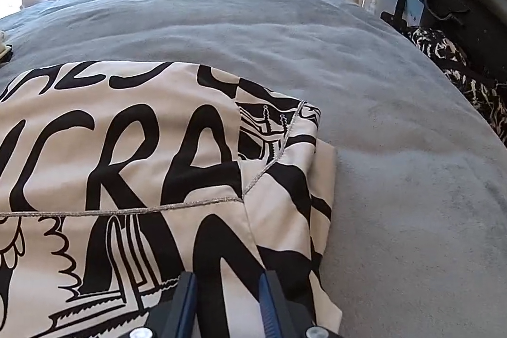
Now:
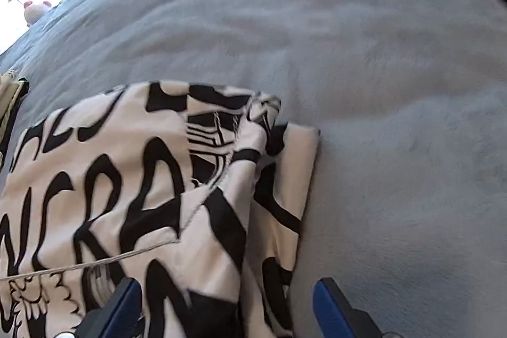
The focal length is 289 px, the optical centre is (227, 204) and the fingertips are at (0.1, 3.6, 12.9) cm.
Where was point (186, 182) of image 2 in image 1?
[233, 154]
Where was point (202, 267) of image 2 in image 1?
[276, 226]
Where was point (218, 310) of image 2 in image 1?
[297, 264]
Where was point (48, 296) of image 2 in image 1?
[25, 246]
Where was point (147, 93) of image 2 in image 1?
[197, 72]
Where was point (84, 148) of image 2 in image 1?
[117, 95]
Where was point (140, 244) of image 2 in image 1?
[192, 197]
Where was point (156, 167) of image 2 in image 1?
[202, 133]
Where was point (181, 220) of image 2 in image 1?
[242, 182]
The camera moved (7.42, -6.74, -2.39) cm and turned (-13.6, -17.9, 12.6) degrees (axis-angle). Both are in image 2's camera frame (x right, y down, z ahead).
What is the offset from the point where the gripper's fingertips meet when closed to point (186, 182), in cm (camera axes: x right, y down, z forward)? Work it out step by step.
Same point in image 1: (233, 154)
Lens distortion: small
Corrected for the turn = (233, 154) rotated by (13.6, 17.9, -12.6) degrees = (310, 63)
Disparity in x = 310 - 186 = 124 px
Pixels from centre = 310 - 227 = 83 px
Depth = (focal length × move right - pixels from centre × move ahead) / disparity = (289 × 7.42 - 83 × (-2.39)) / 124 = (2144.38 - (-198.37)) / 124 = 2342.75 / 124 = 18.9 cm
Right of the camera = (x - centre x) × depth / focal length = (186 - 227) × 18.9 / 289 = -2.7 cm
Down from the camera = (y - centre y) × depth / focal length = (182 - 204) × 18.9 / 289 = -1.4 cm
Offset = (right, down, depth) - fingertips = (-2.7, -1.4, 18.9) - (0.1, 3.6, 12.9) = (-2.8, -5.0, 6.0) cm
If I closed now, would that point be between the fingertips? no
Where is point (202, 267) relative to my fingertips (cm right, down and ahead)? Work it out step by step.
Same point in image 1: (276, 226)
Lens distortion: small
Corrected for the turn = (276, 226) rotated by (13.6, 17.9, -12.6) degrees = (375, 132)
Disparity in x = 375 - 202 = 173 px
Pixels from centre = 375 - 227 = 148 px
Depth = (focal length × move right - pixels from centre × move ahead) / disparity = (289 × 7.42 - 148 × (-2.39)) / 173 = (2144.38 - (-353.72)) / 173 = 2498.1 / 173 = 14.4 cm
Right of the camera = (x - centre x) × depth / focal length = (202 - 227) × 14.4 / 289 = -1.2 cm
Down from the camera = (y - centre y) × depth / focal length = (267 - 204) × 14.4 / 289 = 3.1 cm
Offset = (right, down, depth) - fingertips = (-1.2, 3.1, 14.4) - (0.1, 3.6, 12.9) = (-1.3, -0.5, 1.5) cm
If I closed now, would that point be between the fingertips? no
